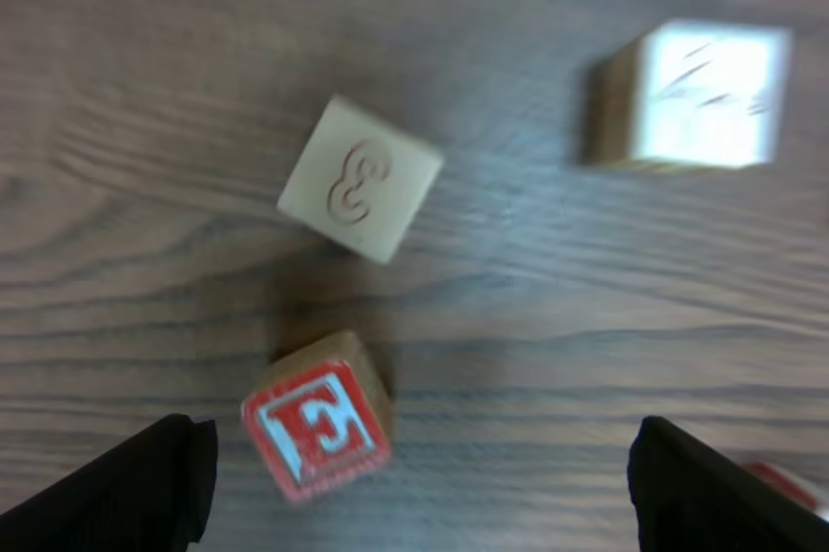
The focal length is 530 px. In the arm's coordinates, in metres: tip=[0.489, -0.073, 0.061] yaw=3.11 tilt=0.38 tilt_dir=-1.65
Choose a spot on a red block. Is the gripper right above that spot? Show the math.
Red block: at (317, 409)
Going straight down, the gripper lands at: (397, 356)
Offset right in the picture: about -0.020 m
Offset up in the picture: about -0.006 m
Picture right, in the arm's axes = (cos(yaw), sin(yaw)) = (cos(3.11), sin(3.11)) = (-1.000, 0.032)
Picture up, in the arm's axes = (-sin(yaw), cos(yaw)) = (-0.032, -1.000)
Move = offset right * picture right + offset up * picture up = -0.020 * (-1.000, 0.032) + (-0.006) * (-0.032, -1.000) = (0.020, 0.005) m
Target = tip + move = (0.489, -0.073) + (0.020, 0.005) = (0.509, -0.068) m
Distance to move = sqrt(0.020^2 + 0.005^2) = 0.021 m
Lined up (within 0.02 m)? 0.021 >= 0.02, so no
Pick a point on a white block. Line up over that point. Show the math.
White block: at (695, 78)
Going straight down, the gripper lands at: (397, 356)
Offset right in the picture: about 0.070 m
Offset up in the picture: about 0.075 m
Picture right, in the arm's axes = (cos(yaw), sin(yaw)) = (cos(3.11), sin(3.11)) = (-1.000, 0.032)
Picture up, in the arm's axes = (-sin(yaw), cos(yaw)) = (-0.032, -1.000)
Move = offset right * picture right + offset up * picture up = 0.070 * (-1.000, 0.032) + 0.075 * (-0.032, -1.000) = (-0.072, -0.073) m
Target = tip + move = (0.489, -0.073) + (-0.072, -0.073) = (0.417, -0.146) m
Distance to move = sqrt((-0.072)^2 + (-0.073)^2) = 0.103 m
Lined up before moving (within 0.02 m)? 0.103 >= 0.02, so no
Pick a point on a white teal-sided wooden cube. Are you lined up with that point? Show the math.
White teal-sided wooden cube: at (364, 173)
Going straight down, the gripper lands at: (397, 356)
Offset right in the picture: about -0.009 m
Offset up in the picture: about 0.053 m
Picture right, in the arm's axes = (cos(yaw), sin(yaw)) = (cos(3.11), sin(3.11)) = (-1.000, 0.032)
Picture up, in the arm's axes = (-sin(yaw), cos(yaw)) = (-0.032, -1.000)
Move = offset right * picture right + offset up * picture up = -0.009 * (-1.000, 0.032) + 0.053 * (-0.032, -1.000) = (0.007, -0.053) m
Target = tip + move = (0.489, -0.073) + (0.007, -0.053) = (0.496, -0.126) m
Distance to move = sqrt(0.007^2 + (-0.053)^2) = 0.053 m
Lined up (within 0.02 m)? 0.053 >= 0.02, so no
